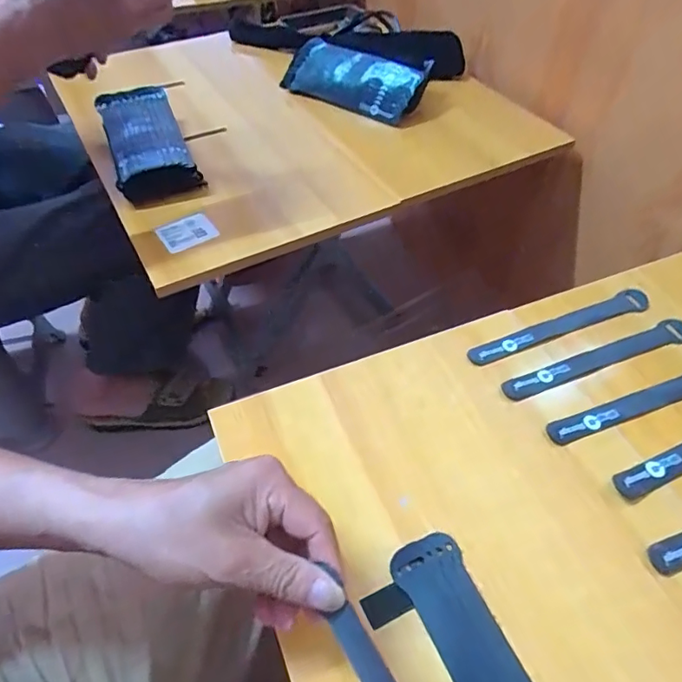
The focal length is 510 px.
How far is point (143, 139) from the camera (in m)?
0.64
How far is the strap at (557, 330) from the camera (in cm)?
48.4
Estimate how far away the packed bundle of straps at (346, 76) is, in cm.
77.7
